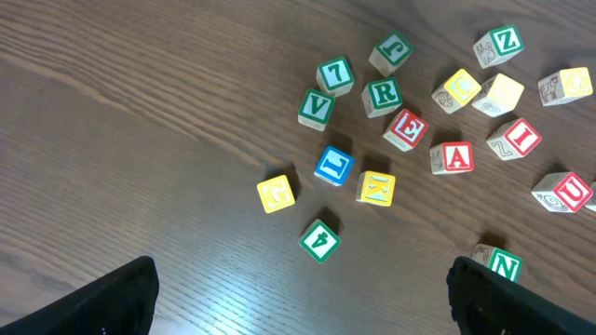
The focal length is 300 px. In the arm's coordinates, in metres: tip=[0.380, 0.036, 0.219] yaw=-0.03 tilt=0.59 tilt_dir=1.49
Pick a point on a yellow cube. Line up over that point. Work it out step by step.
Yellow cube: at (274, 189)
Where the gripper would land: (291, 229)
Gap right in the image ≈ -0.018 m
Gap up in the image ≈ 0.039 m
Image right, in the arm's axes = (cos(yaw), sin(yaw)) = (cos(-0.03), sin(-0.03)) = (1.000, -0.030)
Image up, in the arm's axes = (-sin(yaw), cos(yaw)) = (0.030, 1.000)
Move = gap right · image right + gap up · image up = -0.018 · (1.000, -0.030) + 0.039 · (0.030, 1.000) = (-0.017, 0.040) m
New position = tip + move = (0.380, 0.036) + (-0.017, 0.040) = (0.363, 0.076) m
Length of the move = √((-0.017)² + 0.040²) = 0.043 m
Already lined up (within 0.02 m)? 0.043 ≥ 0.02, so no
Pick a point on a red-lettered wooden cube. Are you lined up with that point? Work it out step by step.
Red-lettered wooden cube: at (404, 133)
Where the gripper would land: (291, 229)
Gap right in the image ≈ 0.110 m
Gap up in the image ≈ 0.096 m
Image right, in the arm's axes = (cos(yaw), sin(yaw)) = (cos(-0.03), sin(-0.03)) = (1.000, -0.030)
Image up, in the arm's axes = (-sin(yaw), cos(yaw)) = (0.030, 1.000)
Move = gap right · image right + gap up · image up = 0.110 · (1.000, -0.030) + 0.096 · (0.030, 1.000) = (0.113, 0.093) m
New position = tip + move = (0.380, 0.036) + (0.113, 0.093) = (0.493, 0.129) m
Length of the move = √(0.113² + 0.093²) = 0.146 m
Lined up (within 0.02 m)? 0.146 ≥ 0.02, so no
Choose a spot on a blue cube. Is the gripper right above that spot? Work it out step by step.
Blue cube: at (336, 162)
Where the gripper would land: (291, 229)
Gap right in the image ≈ 0.043 m
Gap up in the image ≈ 0.067 m
Image right, in the arm's axes = (cos(yaw), sin(yaw)) = (cos(-0.03), sin(-0.03)) = (1.000, -0.030)
Image up, in the arm's axes = (-sin(yaw), cos(yaw)) = (0.030, 1.000)
Move = gap right · image right + gap up · image up = 0.043 · (1.000, -0.030) + 0.067 · (0.030, 1.000) = (0.045, 0.066) m
New position = tip + move = (0.380, 0.036) + (0.045, 0.066) = (0.425, 0.102) m
Length of the move = √(0.045² + 0.066²) = 0.080 m
Lined up (within 0.02 m)? 0.080 ≥ 0.02, so no
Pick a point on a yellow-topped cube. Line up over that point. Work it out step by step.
Yellow-topped cube: at (495, 101)
Where the gripper would land: (291, 229)
Gap right in the image ≈ 0.206 m
Gap up in the image ≈ 0.131 m
Image right, in the arm's axes = (cos(yaw), sin(yaw)) = (cos(-0.03), sin(-0.03)) = (1.000, -0.030)
Image up, in the arm's axes = (-sin(yaw), cos(yaw)) = (0.030, 1.000)
Move = gap right · image right + gap up · image up = 0.206 · (1.000, -0.030) + 0.131 · (0.030, 1.000) = (0.210, 0.125) m
New position = tip + move = (0.380, 0.036) + (0.210, 0.125) = (0.590, 0.161) m
Length of the move = √(0.210² + 0.125²) = 0.244 m
Already lined up (within 0.02 m)? 0.244 ≥ 0.02, so no
